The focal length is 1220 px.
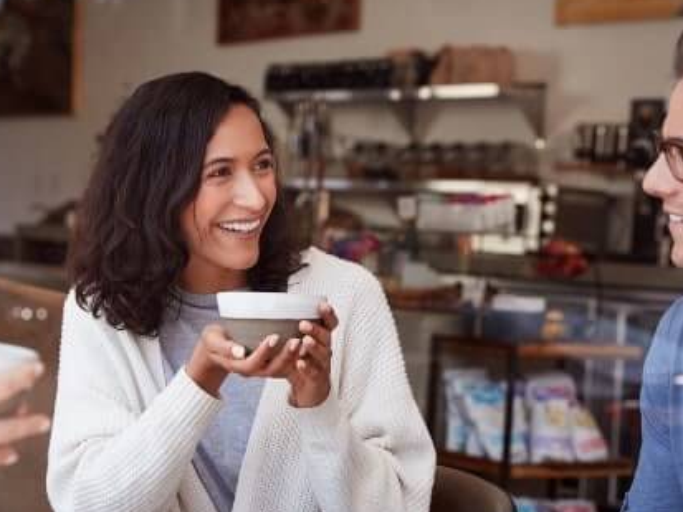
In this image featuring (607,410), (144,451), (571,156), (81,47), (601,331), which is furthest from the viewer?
(571,156)

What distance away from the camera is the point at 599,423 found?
2263 mm

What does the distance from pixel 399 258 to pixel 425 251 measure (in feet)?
0.63

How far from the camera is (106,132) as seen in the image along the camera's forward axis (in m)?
1.47

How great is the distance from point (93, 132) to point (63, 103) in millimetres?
462

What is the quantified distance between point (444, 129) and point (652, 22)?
1.72 meters

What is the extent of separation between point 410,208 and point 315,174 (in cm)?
37

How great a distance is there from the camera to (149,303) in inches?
55.7

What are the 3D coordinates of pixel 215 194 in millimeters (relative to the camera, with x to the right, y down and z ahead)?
(-141, -69, 1358)

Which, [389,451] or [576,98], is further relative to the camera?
[576,98]

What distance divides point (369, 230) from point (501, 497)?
171cm

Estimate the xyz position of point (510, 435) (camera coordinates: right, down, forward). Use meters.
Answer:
(0.36, 0.39, 2.65)

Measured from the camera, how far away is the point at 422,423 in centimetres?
147

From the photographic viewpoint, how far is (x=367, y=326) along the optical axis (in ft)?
4.88

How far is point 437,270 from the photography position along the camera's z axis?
9.91ft

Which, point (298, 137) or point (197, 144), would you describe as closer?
point (197, 144)

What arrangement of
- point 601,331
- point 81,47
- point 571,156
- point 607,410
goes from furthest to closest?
point 571,156 → point 81,47 → point 601,331 → point 607,410

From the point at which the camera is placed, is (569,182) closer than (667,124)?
No

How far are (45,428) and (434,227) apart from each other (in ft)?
6.69

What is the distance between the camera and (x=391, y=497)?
1.37m

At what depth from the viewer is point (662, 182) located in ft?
4.10

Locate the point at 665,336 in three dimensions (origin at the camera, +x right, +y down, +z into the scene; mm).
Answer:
(382, 95, 1451)

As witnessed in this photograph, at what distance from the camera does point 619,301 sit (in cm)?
288
